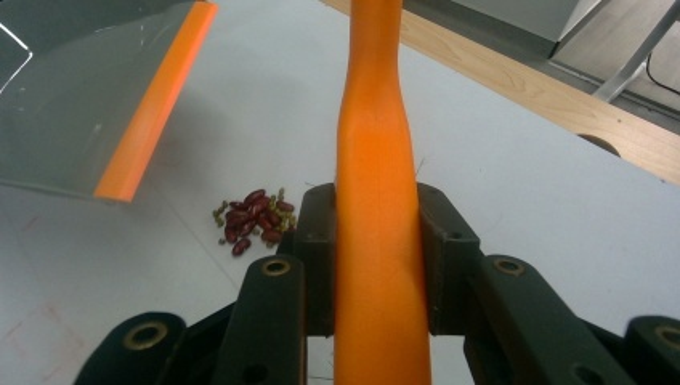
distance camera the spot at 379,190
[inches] approx. 3.7 inches
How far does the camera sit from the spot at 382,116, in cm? approx. 11.3 centimetres
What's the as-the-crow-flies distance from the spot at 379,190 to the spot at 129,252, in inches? approx. 8.5 inches
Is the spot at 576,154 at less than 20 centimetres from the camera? no
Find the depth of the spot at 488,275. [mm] approx. 69 millimetres
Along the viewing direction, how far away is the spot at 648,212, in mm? approx. 262 millimetres
